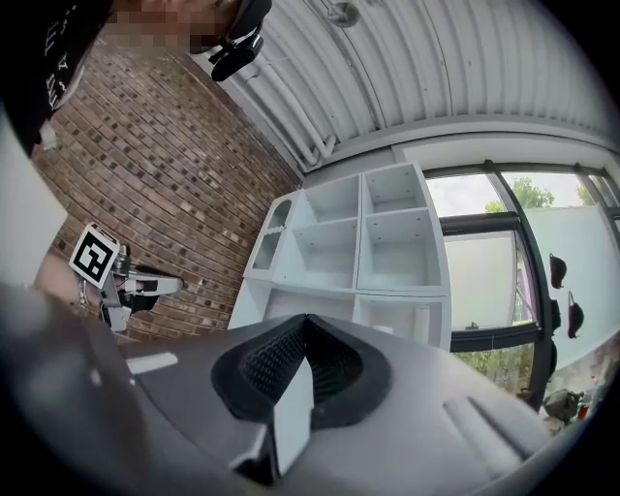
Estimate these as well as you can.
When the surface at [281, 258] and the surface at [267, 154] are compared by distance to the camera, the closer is the surface at [281, 258].
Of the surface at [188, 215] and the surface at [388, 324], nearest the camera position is the surface at [388, 324].
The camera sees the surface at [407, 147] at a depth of 100.5 centimetres.
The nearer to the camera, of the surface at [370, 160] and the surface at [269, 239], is the surface at [269, 239].
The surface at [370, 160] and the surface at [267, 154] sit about 95.3 centimetres from each other.
